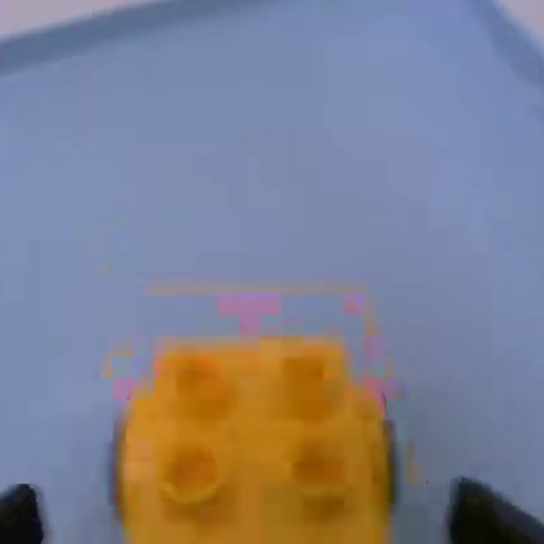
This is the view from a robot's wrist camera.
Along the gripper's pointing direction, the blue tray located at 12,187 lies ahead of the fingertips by 0.115m.
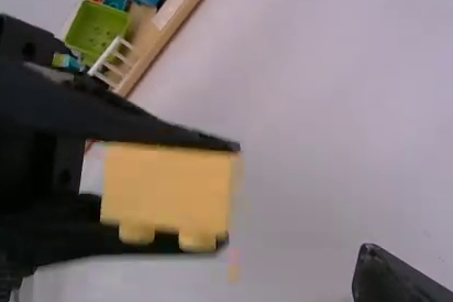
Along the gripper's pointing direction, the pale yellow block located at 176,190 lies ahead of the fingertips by 0.019m.
